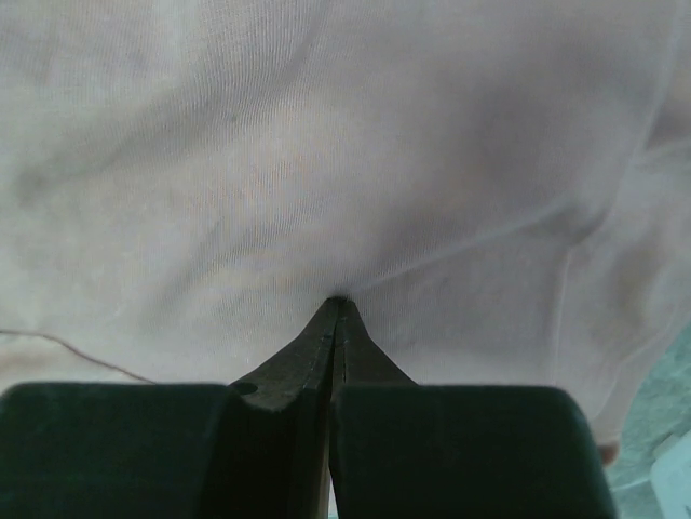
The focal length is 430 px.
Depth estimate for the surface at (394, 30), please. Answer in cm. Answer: 10.9 cm
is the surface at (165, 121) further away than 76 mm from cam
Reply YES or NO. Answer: YES
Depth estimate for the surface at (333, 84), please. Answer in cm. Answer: 11.4 cm
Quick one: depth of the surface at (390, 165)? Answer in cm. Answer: 12.7 cm
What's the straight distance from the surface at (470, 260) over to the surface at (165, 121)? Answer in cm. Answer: 10.5 cm
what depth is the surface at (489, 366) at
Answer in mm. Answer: 172 mm
